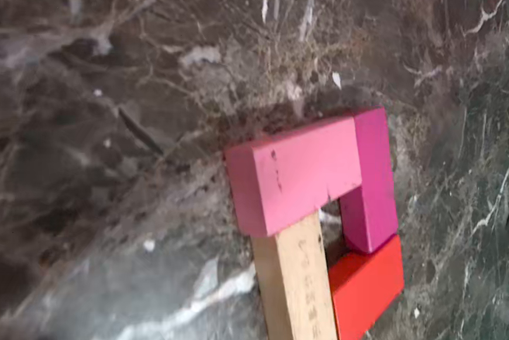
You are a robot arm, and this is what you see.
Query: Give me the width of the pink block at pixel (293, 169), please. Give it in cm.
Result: 2.9 cm.
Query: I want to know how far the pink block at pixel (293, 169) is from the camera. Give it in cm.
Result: 14.1 cm.
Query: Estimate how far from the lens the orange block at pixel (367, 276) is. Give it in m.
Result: 0.181 m.
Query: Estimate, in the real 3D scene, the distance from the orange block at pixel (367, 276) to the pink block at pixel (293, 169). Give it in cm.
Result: 6.9 cm.
